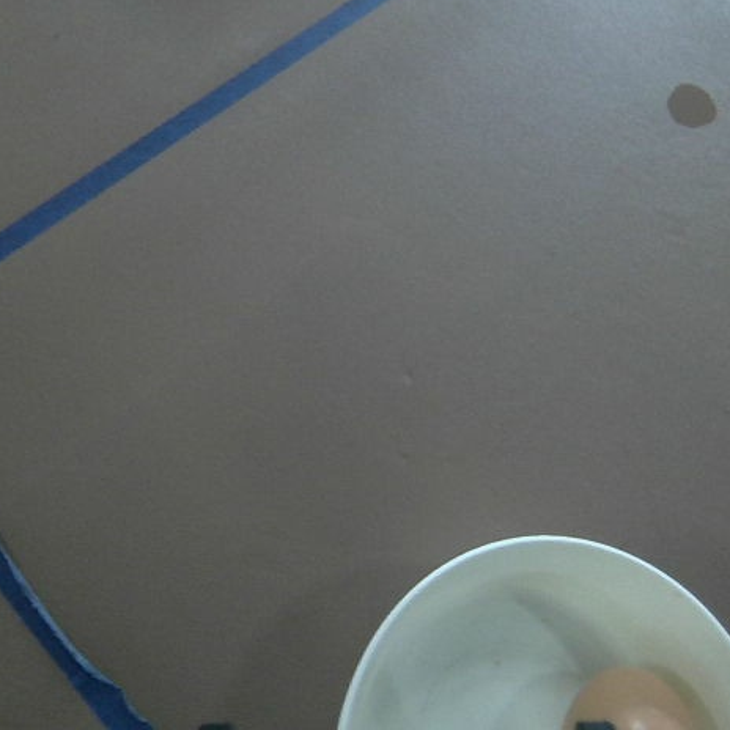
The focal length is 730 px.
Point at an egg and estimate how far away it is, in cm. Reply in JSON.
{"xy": [623, 697], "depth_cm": 22.9}
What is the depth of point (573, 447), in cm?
26.9
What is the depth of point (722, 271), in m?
0.300
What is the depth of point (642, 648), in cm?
23.4
